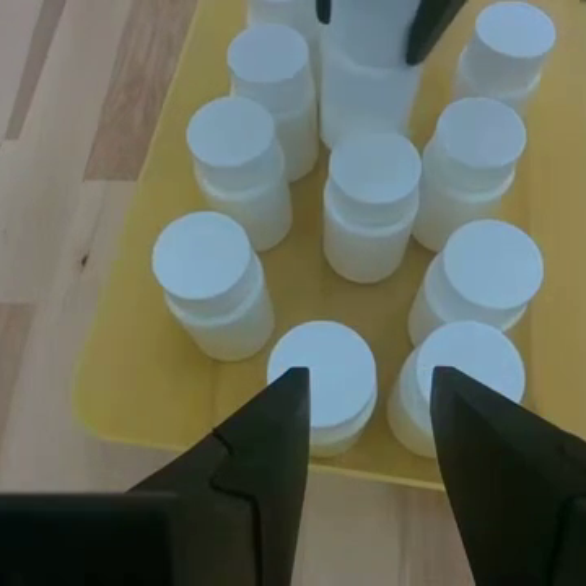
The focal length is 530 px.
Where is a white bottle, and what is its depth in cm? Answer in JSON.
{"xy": [209, 271], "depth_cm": 18.8}
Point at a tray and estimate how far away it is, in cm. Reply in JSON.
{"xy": [552, 202], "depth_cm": 27.5}
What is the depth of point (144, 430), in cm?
20.5
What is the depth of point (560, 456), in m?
0.067
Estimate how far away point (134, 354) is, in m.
0.207
